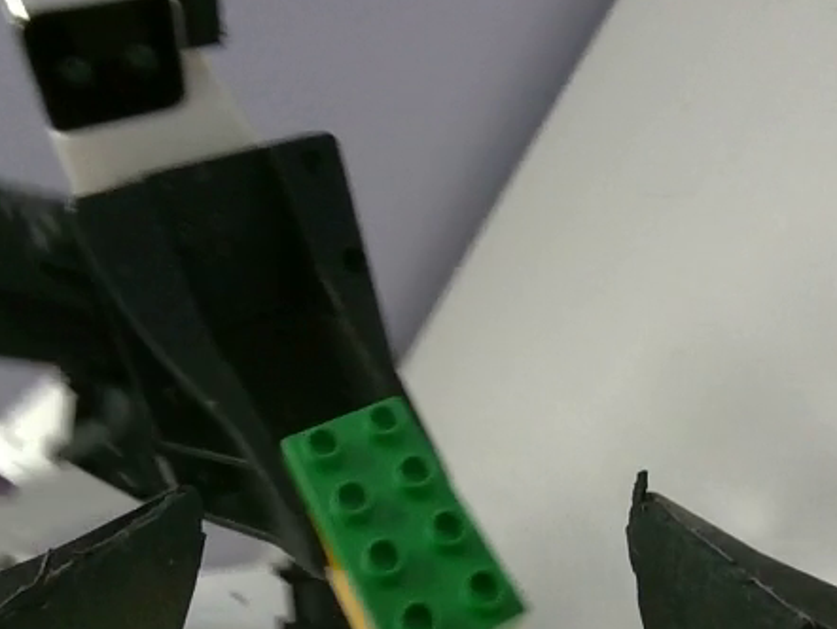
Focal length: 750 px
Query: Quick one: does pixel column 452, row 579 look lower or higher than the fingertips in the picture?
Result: lower
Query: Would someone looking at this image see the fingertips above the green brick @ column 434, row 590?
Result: yes
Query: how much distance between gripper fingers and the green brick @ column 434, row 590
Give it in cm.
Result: about 2.2 centimetres
